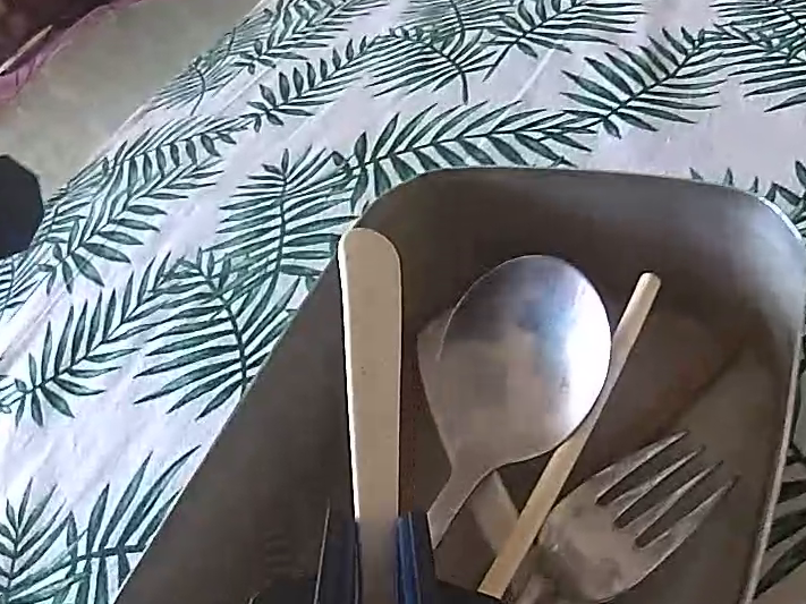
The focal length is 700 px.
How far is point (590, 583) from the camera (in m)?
0.146
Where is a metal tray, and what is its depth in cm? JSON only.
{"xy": [715, 357], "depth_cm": 18.7}
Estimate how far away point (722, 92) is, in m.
0.268
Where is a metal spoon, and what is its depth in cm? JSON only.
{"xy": [526, 347], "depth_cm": 16.0}
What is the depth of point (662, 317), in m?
0.198
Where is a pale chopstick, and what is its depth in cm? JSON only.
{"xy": [558, 469], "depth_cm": 15.7}
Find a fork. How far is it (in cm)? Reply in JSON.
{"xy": [595, 551], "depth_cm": 14.8}
